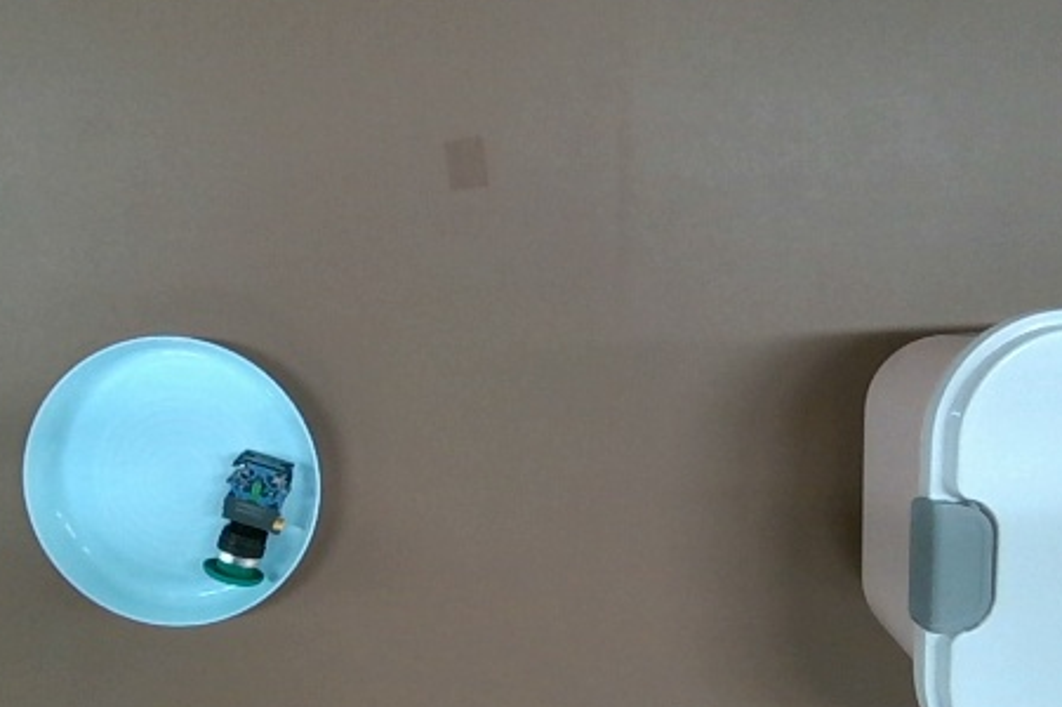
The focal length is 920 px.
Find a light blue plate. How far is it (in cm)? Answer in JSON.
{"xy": [142, 427], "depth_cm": 57.8}
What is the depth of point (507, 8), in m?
0.54
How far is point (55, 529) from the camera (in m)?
0.58
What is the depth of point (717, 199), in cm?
55.7
